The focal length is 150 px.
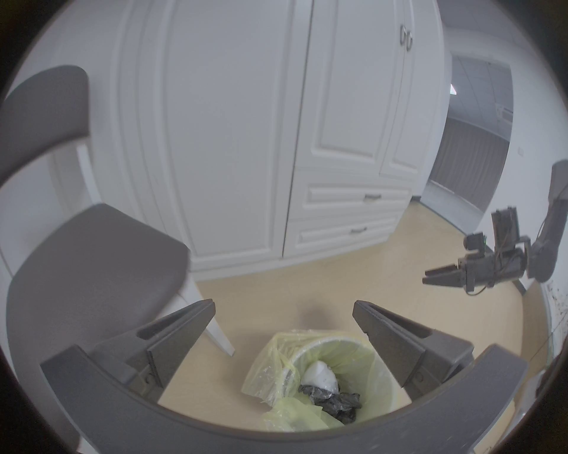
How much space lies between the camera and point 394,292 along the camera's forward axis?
24.17 inches

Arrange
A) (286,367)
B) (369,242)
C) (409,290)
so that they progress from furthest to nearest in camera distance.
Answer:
(369,242) → (409,290) → (286,367)

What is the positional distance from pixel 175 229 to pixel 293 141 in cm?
42.7

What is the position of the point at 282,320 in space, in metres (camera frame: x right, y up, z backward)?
(-0.004, -0.337, -0.498)

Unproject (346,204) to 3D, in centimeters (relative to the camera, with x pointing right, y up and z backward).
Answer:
(25.2, 8.9, -58.2)

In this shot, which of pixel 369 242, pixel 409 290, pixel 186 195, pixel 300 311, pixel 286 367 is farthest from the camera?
pixel 369 242

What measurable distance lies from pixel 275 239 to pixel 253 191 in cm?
20.9

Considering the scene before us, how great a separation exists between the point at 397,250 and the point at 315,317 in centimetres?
77.8

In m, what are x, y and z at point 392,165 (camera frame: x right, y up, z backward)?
(0.469, 0.268, -0.549)

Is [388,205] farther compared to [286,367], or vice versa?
[388,205]

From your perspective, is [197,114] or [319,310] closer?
[197,114]

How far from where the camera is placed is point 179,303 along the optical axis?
0.488ft

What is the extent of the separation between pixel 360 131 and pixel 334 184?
20.3 cm

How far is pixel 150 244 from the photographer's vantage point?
0.460 ft

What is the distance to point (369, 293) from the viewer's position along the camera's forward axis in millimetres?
614

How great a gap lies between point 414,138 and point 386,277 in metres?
0.700

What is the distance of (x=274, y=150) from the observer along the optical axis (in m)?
0.379

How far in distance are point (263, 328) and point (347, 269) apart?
0.496 m

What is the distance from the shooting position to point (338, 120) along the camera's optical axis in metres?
0.379

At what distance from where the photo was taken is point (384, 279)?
68.1 centimetres

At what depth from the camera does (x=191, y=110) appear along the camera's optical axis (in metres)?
0.258

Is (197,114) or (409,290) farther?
(409,290)

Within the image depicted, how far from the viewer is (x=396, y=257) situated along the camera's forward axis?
0.835 meters
